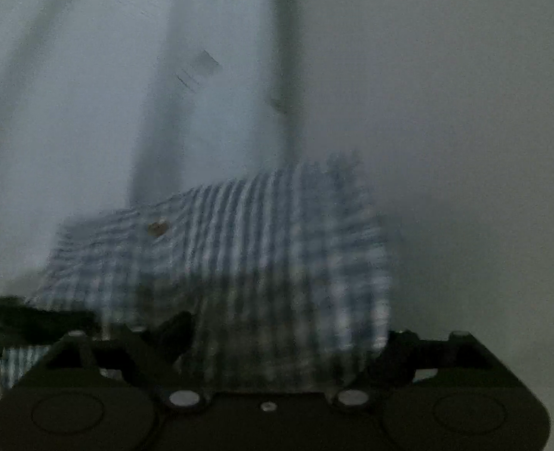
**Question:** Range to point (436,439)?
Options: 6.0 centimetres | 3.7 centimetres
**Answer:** 3.7 centimetres

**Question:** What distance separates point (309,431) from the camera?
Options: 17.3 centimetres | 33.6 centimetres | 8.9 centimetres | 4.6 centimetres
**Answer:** 4.6 centimetres

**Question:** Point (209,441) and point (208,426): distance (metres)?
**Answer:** 0.005 metres

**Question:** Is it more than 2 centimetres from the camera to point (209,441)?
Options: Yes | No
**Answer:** Yes

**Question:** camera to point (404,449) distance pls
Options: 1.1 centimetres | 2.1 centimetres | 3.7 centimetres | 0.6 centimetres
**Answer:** 3.7 centimetres

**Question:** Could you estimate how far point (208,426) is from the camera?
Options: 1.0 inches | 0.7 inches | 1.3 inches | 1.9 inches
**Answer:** 1.9 inches

